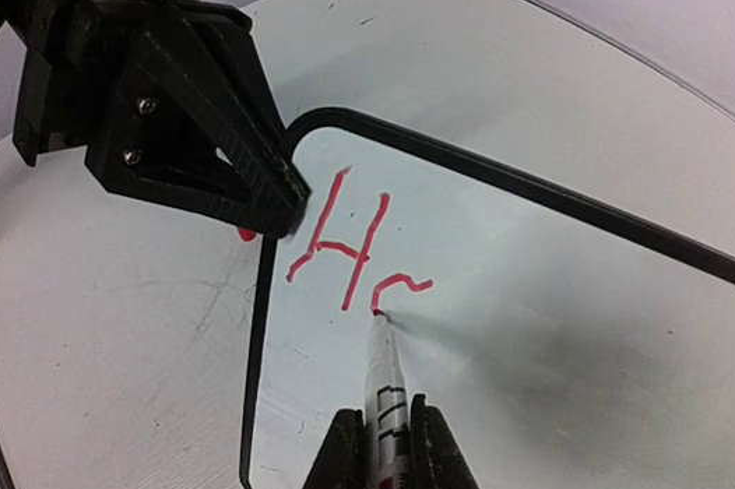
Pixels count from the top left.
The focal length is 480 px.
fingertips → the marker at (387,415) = 0.9cm
